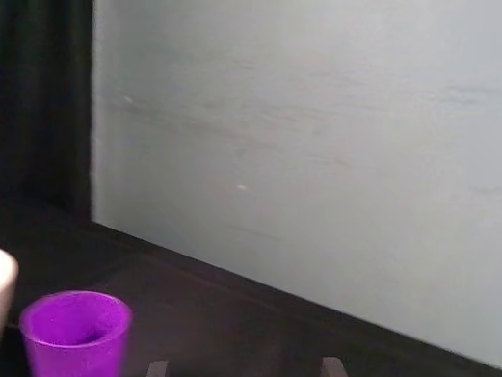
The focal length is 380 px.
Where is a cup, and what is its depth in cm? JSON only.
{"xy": [75, 330], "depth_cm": 28.3}
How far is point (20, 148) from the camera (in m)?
0.88
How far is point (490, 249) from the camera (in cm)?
62.6
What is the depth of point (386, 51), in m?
0.62
